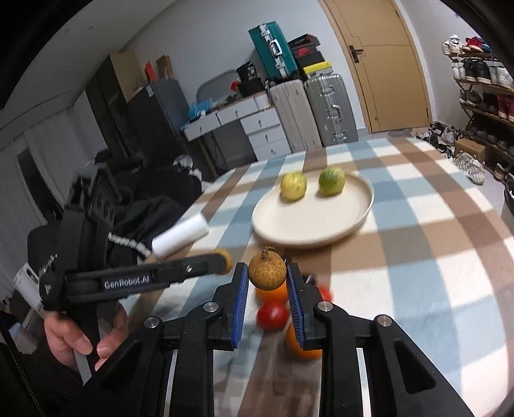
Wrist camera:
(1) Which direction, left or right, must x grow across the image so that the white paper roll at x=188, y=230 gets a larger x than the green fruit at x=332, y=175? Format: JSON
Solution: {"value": "left"}
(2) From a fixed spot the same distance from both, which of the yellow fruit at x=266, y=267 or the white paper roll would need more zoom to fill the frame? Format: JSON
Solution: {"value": "the yellow fruit"}
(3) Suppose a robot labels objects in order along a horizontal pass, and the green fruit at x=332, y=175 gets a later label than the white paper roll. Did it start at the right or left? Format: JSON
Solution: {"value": "left"}
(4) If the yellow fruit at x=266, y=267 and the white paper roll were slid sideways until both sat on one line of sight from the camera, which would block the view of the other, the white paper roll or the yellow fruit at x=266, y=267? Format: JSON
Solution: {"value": "the yellow fruit"}
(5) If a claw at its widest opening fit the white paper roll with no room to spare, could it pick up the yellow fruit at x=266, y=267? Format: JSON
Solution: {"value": "yes"}
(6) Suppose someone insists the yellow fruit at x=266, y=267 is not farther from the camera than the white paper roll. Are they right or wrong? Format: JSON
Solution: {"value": "right"}
